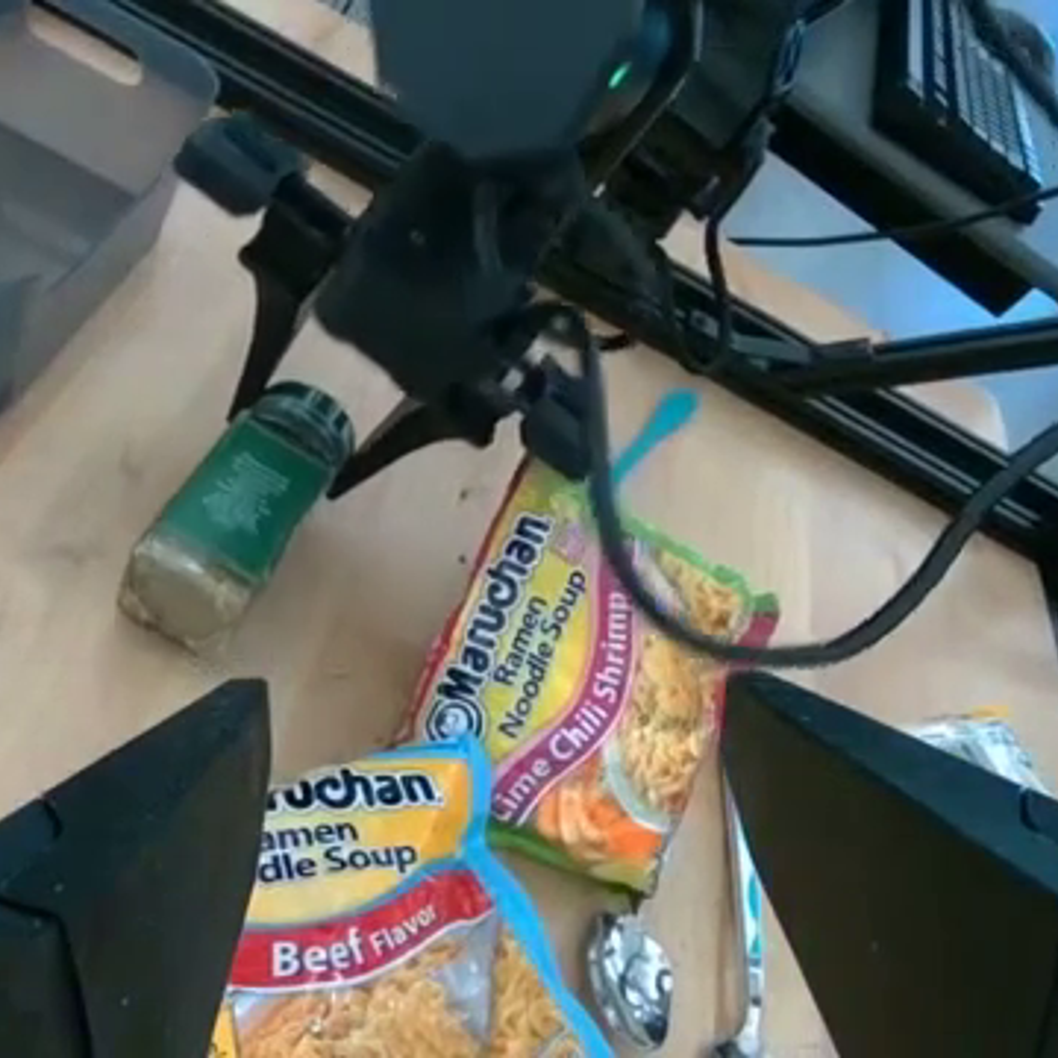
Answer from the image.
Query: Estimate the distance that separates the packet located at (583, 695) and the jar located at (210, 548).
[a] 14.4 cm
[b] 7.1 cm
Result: [a] 14.4 cm
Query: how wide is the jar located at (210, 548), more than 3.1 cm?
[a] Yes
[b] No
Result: [a] Yes
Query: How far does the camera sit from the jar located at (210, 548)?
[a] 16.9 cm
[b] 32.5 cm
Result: [b] 32.5 cm
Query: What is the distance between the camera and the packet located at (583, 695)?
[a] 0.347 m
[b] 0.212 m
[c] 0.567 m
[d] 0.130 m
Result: [a] 0.347 m
